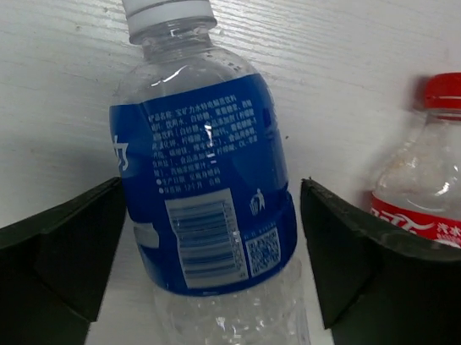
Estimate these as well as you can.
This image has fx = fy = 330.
Input: How far should the hand move laterally to line up with the red-capped bottle? In cm, please. Answer in a sentence.
Output: It comes to 9.9 centimetres to the right.
Input: To center the gripper on the red label seen at (460,234), go left or right? Answer in a sentence.
Output: That's right.
Input: Work out how far the gripper fingertips are from the blue label seen at (199,151). In cm, please. Answer in a sentence.
Output: Distance is 5.5 centimetres.
